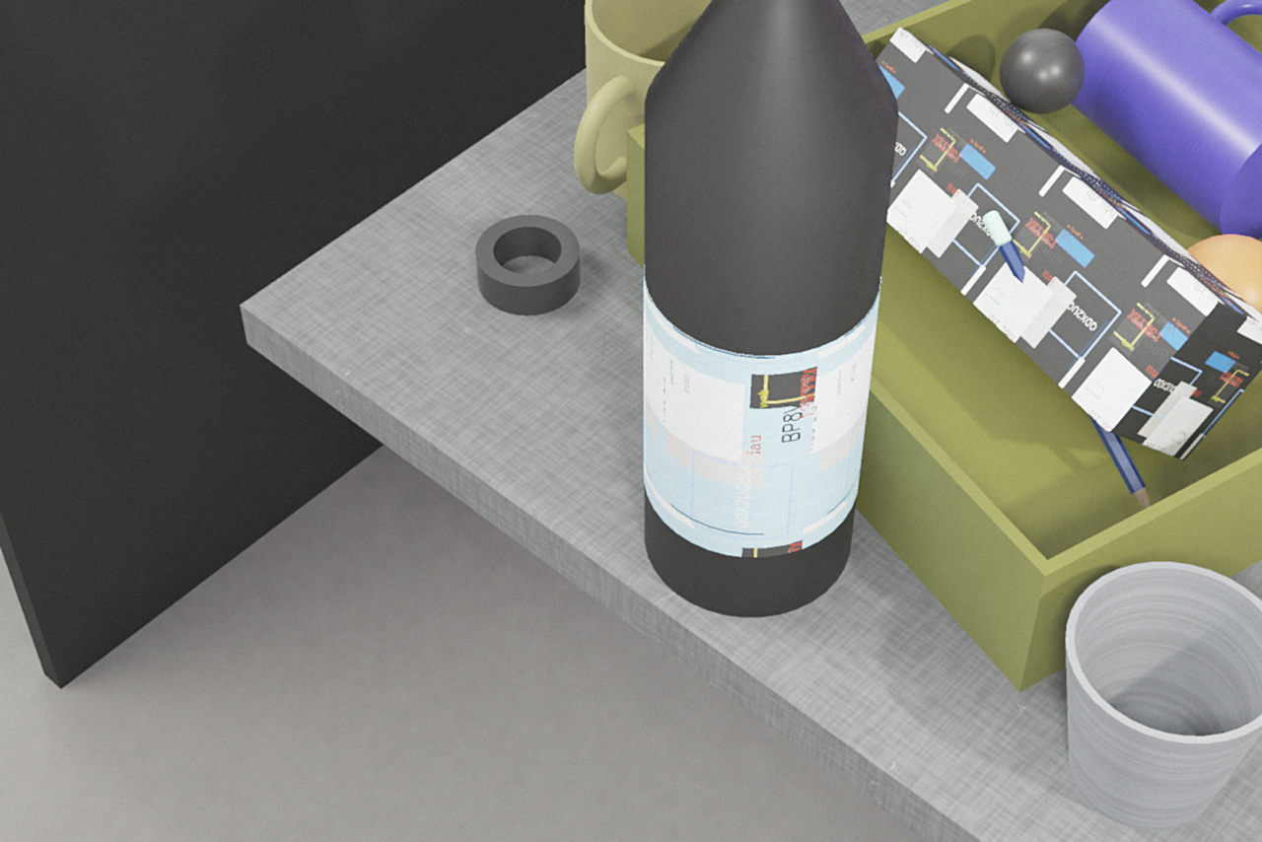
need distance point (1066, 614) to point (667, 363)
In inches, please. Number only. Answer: 7.4
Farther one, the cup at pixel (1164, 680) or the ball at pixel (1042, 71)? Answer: ball
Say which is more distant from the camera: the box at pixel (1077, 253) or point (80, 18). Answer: point (80, 18)
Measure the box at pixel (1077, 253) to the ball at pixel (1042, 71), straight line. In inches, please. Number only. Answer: 5.1
